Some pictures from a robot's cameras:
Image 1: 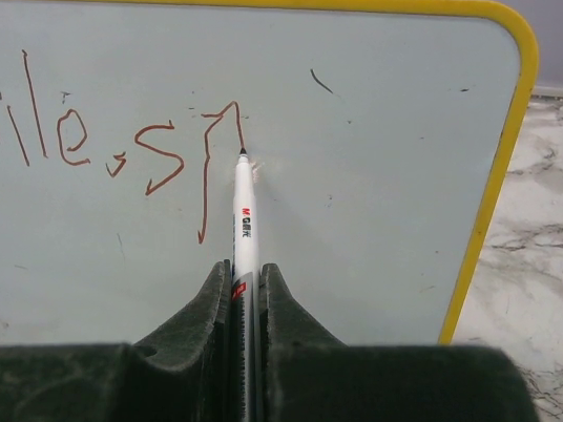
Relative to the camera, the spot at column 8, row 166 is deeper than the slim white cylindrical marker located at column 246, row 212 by 3.0 inches.
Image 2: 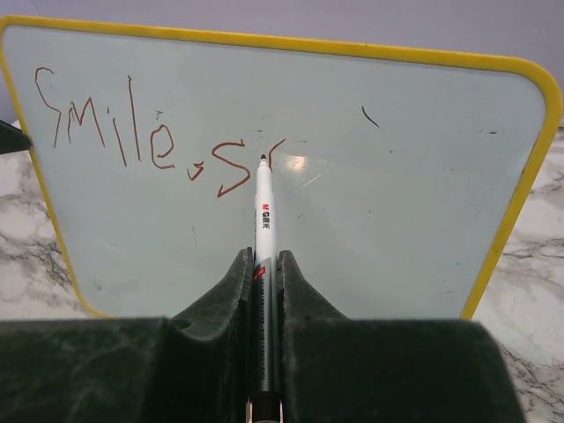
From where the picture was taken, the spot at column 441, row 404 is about 1.2 inches away.
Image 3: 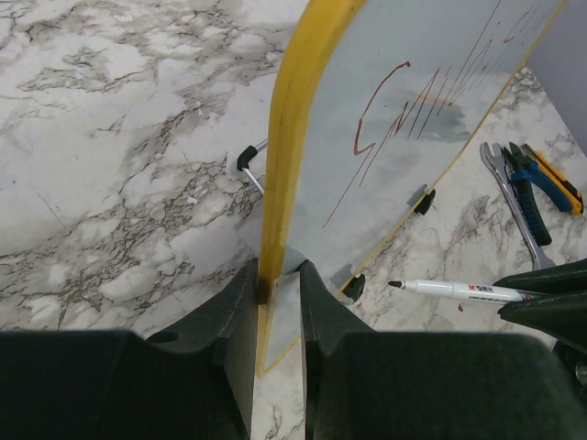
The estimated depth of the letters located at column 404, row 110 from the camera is 4.9 inches.
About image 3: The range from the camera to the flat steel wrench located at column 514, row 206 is 19.7 inches.
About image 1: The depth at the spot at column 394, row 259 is 8.3 inches.
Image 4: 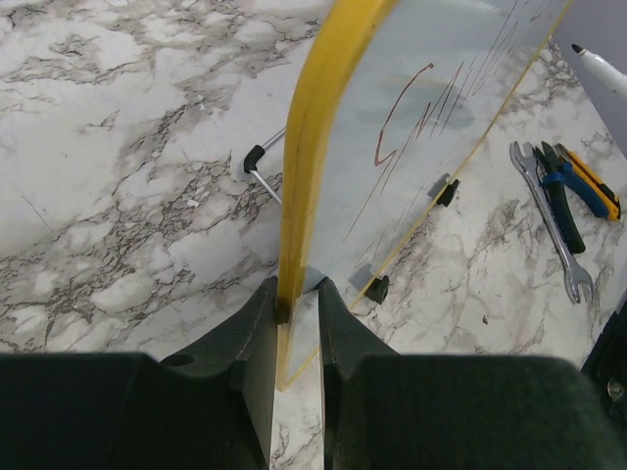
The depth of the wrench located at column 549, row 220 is 19.4 inches.
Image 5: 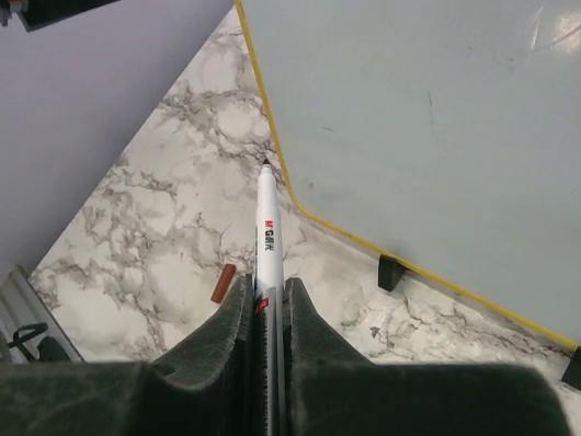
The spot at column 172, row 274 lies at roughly 19.5 inches from the camera.
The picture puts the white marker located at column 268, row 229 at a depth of 6.4 inches.
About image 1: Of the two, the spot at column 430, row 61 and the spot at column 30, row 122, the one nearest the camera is the spot at column 430, row 61.
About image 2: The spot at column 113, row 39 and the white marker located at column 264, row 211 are 6.0 inches apart.
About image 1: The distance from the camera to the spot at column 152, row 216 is 9.0 inches.
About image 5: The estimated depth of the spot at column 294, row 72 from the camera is 12.0 inches.
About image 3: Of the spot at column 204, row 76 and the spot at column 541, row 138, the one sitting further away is the spot at column 541, row 138.
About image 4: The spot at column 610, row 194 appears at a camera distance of 21.5 inches.
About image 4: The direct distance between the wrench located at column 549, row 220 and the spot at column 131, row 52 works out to 19.8 inches.
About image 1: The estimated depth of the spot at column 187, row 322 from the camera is 3.6 inches.
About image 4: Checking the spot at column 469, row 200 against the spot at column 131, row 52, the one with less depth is the spot at column 131, row 52.
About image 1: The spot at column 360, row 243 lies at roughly 8.2 inches from the camera.
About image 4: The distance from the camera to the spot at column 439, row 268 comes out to 15.7 inches.
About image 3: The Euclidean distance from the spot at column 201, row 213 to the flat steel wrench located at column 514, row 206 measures 17.0 inches.
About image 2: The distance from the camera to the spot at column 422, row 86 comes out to 6.5 inches.
